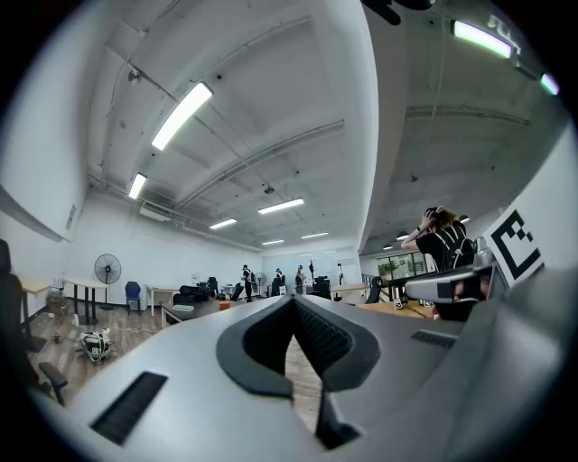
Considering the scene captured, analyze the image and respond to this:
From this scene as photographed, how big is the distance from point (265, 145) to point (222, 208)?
8.880ft

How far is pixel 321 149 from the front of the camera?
7.571ft

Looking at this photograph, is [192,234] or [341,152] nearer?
[341,152]

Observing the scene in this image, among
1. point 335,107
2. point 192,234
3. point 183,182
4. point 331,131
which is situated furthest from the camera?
point 192,234

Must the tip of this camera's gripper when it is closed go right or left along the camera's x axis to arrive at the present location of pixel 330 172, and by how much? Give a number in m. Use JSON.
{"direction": "right", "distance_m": 0.965}

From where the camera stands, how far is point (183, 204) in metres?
3.340

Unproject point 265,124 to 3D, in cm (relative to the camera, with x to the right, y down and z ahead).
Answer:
(-36.4, -159.5, 178.3)

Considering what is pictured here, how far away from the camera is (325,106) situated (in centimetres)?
150.2

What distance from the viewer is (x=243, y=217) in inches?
189.72

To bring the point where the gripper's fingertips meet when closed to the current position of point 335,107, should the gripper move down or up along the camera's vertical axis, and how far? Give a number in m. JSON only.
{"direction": "up", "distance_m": 1.794}

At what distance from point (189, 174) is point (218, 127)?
58.31 inches

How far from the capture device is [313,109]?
1.568 m

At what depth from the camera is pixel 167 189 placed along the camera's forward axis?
281.1 cm

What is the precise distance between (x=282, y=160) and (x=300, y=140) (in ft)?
1.920

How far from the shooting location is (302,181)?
3.248m

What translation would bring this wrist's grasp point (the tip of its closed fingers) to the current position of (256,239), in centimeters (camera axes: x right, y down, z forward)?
(-144.6, 43.4, 575.5)

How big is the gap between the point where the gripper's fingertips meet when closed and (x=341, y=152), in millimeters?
2914

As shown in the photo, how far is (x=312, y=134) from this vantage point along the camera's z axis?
197.8 cm

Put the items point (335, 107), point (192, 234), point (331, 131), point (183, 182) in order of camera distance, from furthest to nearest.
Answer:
point (192, 234)
point (183, 182)
point (331, 131)
point (335, 107)

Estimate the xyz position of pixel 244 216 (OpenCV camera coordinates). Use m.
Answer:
(-1.571, -0.440, 4.666)

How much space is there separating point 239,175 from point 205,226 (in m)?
2.625

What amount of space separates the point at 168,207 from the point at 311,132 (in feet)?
13.003

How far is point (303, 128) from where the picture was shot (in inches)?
74.05

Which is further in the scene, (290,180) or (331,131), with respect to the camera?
(290,180)

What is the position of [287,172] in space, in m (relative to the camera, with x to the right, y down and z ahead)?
(-0.026, -1.248, 2.913)

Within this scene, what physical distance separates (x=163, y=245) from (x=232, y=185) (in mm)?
2771
